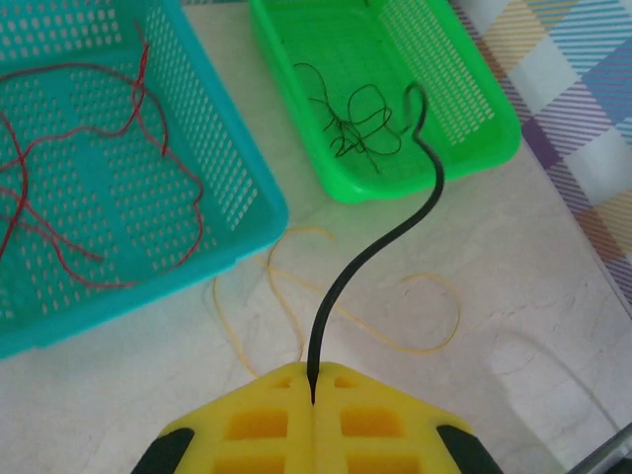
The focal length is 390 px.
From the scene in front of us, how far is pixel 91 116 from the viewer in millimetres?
417

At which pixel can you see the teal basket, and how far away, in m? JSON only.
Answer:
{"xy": [222, 158], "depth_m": 0.370}

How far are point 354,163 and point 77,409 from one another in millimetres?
382

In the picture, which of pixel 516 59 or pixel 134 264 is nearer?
pixel 134 264

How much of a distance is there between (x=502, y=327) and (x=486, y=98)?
0.281m

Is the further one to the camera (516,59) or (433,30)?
(516,59)

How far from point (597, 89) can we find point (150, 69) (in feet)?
2.000

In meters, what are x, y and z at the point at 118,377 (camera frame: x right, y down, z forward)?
(-0.169, 0.123, 0.340)

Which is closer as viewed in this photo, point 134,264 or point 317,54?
point 134,264

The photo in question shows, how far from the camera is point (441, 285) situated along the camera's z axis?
462 millimetres

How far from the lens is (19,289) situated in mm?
339

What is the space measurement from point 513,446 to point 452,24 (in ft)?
1.666

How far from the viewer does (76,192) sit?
38.4 cm

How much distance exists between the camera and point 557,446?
0.427 meters

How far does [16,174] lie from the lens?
14.71 inches

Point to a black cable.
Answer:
(437, 178)

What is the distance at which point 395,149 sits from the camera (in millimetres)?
512

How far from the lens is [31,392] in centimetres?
31.9

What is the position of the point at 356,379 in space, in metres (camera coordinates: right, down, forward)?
(0.010, 0.029, 0.080)
